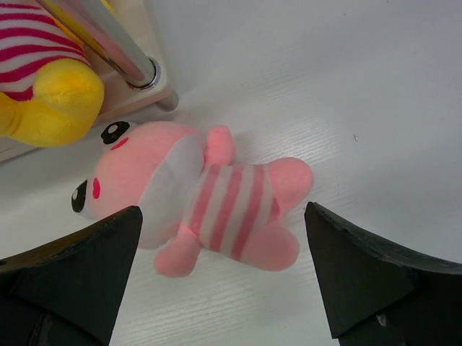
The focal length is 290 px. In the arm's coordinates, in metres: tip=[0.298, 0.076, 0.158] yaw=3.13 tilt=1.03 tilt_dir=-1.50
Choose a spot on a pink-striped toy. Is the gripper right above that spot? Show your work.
Pink-striped toy: pixel (224, 205)
Where the gripper would land: (237, 213)
Offset right in the picture ≈ -0.009 m
Offset up in the picture ≈ 0.006 m
Picture right, in the arm's axes = (cos(yaw), sin(yaw)) = (cos(3.13), sin(3.13)) = (-1.000, 0.012)
Picture up, in the arm's axes = (-sin(yaw), cos(yaw)) = (-0.012, -1.000)
Move = offset right * picture right + offset up * picture up = -0.009 * (-1.000, 0.012) + 0.006 * (-0.012, -1.000) = (0.009, -0.006) m
New position = tip + move = (0.298, 0.076) + (0.009, -0.006) = (0.307, 0.070) m
Length of the move = sqrt(0.009^2 + (-0.006)^2) = 0.011 m
Lined up (within 0.02 m)? 0.011 < 0.02, so yes
